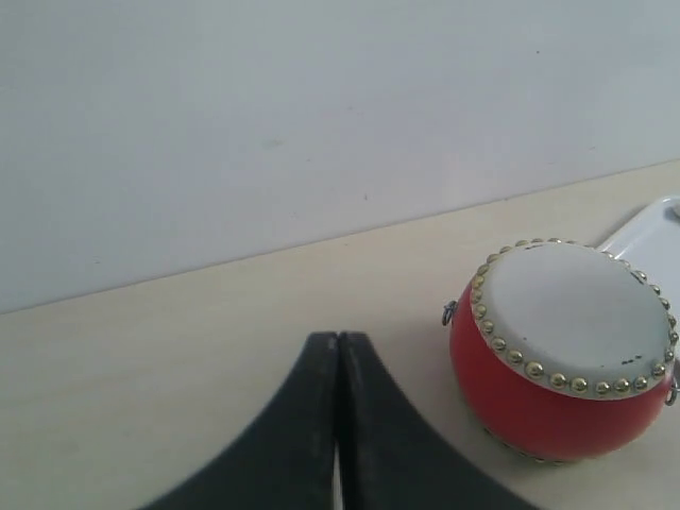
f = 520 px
<question>Using depth, how far is point (x=208, y=37) from point (x=71, y=485)?</question>
<answer>32.7 centimeters</answer>
<question>Using depth, how far is point (x=267, y=233) from point (x=171, y=226)?</question>
<answer>9.0 centimeters</answer>
<question>Using depth, how far is point (x=29, y=33) from point (x=163, y=310)?</question>
<answer>24.8 centimeters</answer>
<question>From where this photo was taken, how far away is point (x=267, y=233)?</question>
<answer>51.1 centimeters</answer>
